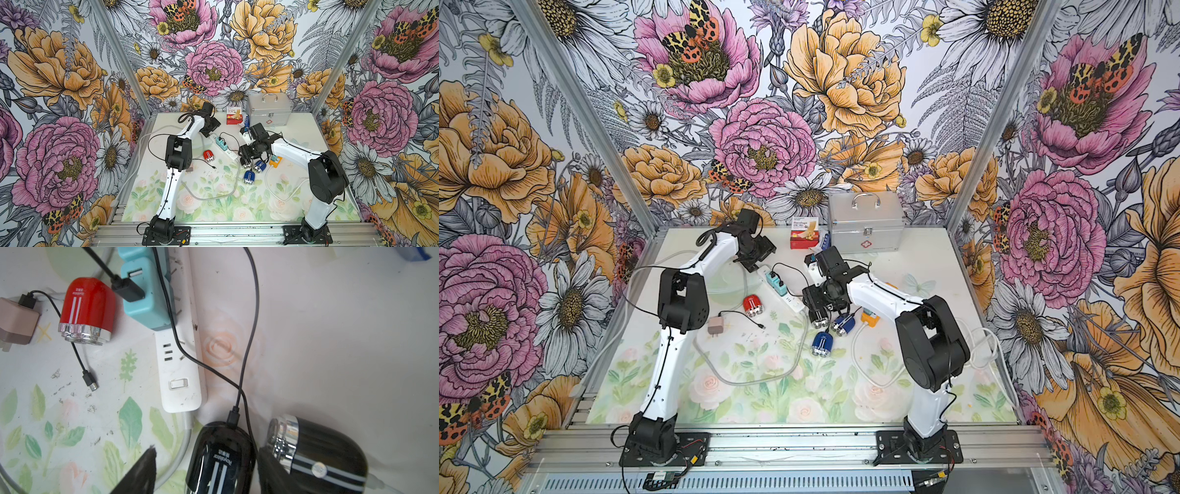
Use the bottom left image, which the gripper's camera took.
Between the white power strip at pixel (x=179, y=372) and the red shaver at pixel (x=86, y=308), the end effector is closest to the white power strip.
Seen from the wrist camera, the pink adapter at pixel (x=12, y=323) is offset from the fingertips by 25.6 cm left.
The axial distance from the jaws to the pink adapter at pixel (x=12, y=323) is 14.9 cm.
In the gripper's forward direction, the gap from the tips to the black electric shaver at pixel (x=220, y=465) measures 2.5 cm.
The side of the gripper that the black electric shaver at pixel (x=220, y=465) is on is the right.
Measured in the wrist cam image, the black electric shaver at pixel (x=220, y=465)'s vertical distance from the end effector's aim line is 4.7 cm down.
